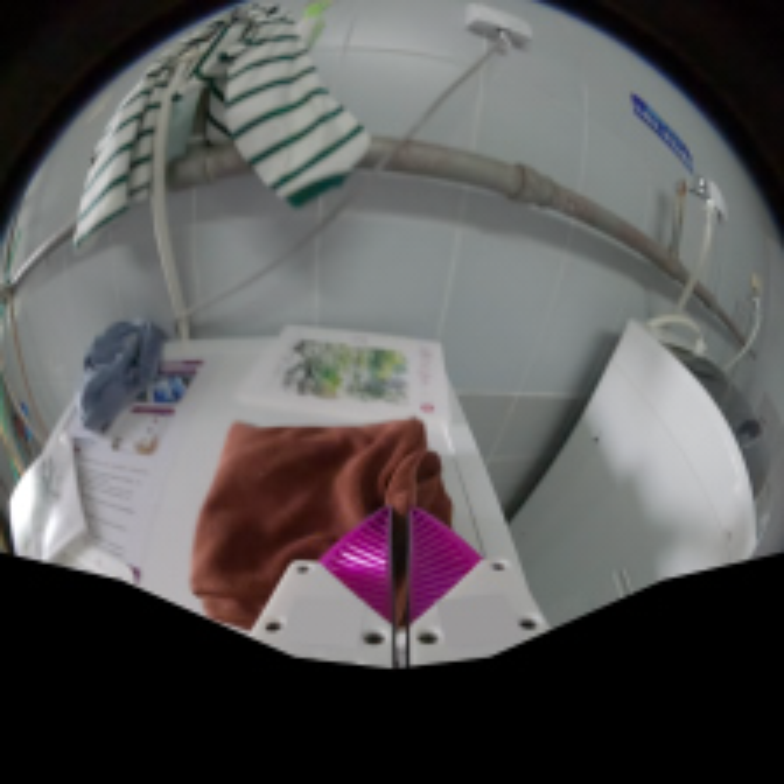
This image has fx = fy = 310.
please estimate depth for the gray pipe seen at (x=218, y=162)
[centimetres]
The gray pipe seen at (x=218, y=162) is at a depth of 22.4 centimetres.

